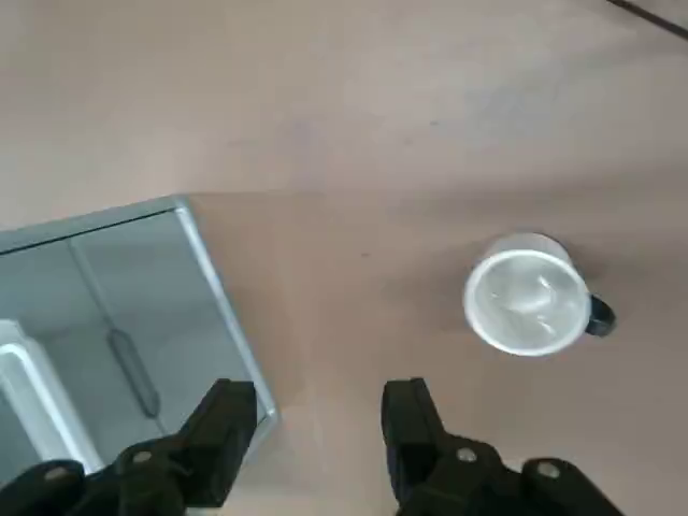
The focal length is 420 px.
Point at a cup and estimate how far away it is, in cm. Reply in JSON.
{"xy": [527, 301], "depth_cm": 42.6}
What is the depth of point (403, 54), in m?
0.403
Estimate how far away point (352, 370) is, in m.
0.538
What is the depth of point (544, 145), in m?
0.381
